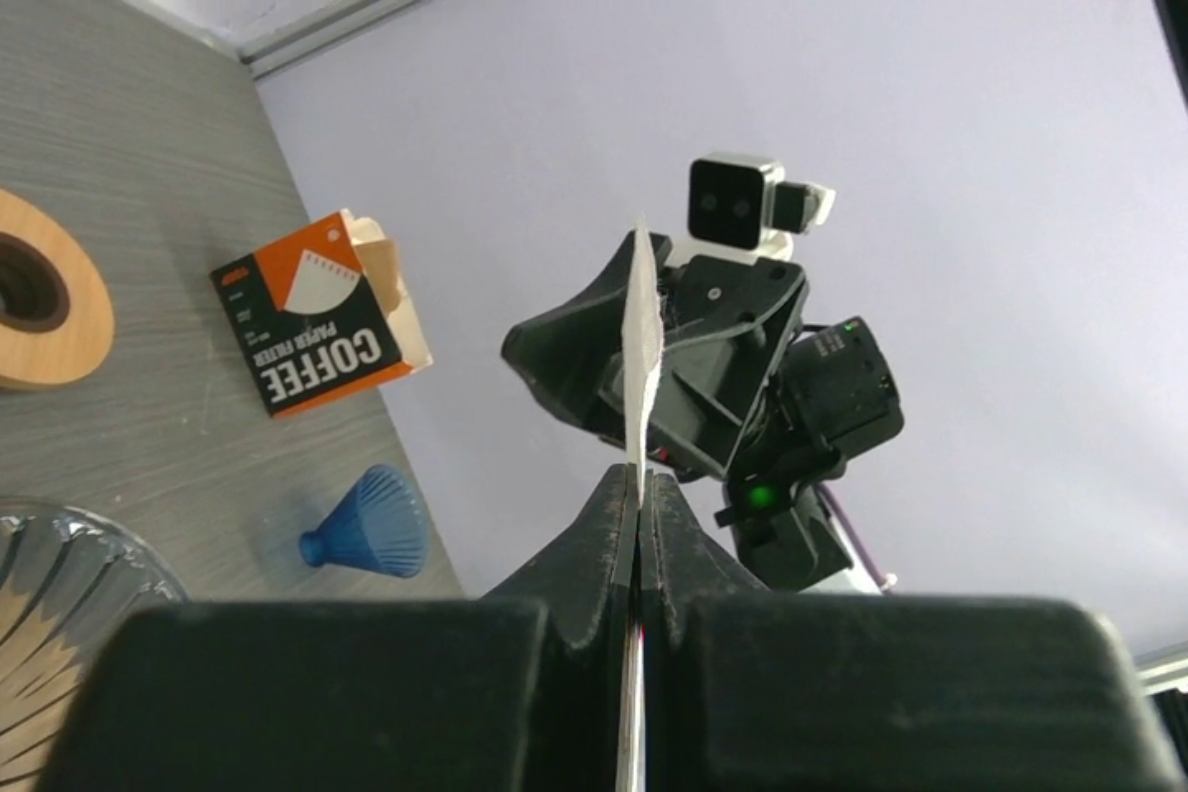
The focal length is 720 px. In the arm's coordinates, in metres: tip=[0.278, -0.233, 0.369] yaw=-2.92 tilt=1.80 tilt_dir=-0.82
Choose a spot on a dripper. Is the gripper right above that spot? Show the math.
Dripper: pixel (12, 612)
Going straight down, the gripper lands: left of the picture
Error right in the picture ≈ -0.024 m (as if seen from straight overhead; perspective puts the point's pixel right of the landing spot)
Error up in the picture ≈ 0.036 m
Picture right, in the arm's axes = (cos(yaw), sin(yaw)) = (cos(-2.92), sin(-2.92)) = (-0.976, -0.220)
Picture up, in the arm's axes = (-sin(yaw), cos(yaw)) = (0.220, -0.976)
Move = error right * picture right + error up * picture up = -0.024 * (-0.976, -0.220) + 0.036 * (0.220, -0.976) = (0.031, -0.030) m
Goal = tip + move = (0.278, -0.233) + (0.031, -0.030) = (0.309, -0.263) m
Length of the move = sqrt(0.031^2 + (-0.030)^2) = 0.043 m
Lined up (within 0.02 m)? 0.043 >= 0.02, so no
